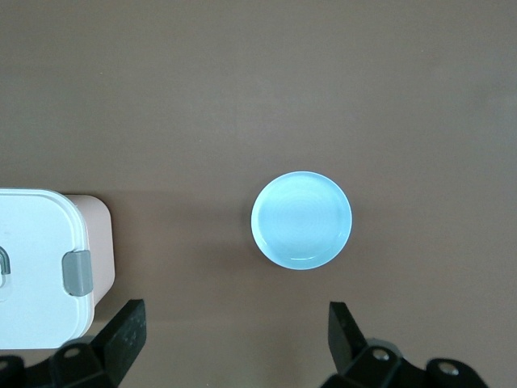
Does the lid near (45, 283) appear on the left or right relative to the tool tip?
Left
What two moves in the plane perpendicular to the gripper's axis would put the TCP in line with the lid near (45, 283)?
0.297 meters left and 0.100 meters down
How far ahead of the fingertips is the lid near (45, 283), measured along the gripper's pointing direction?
0.276 meters
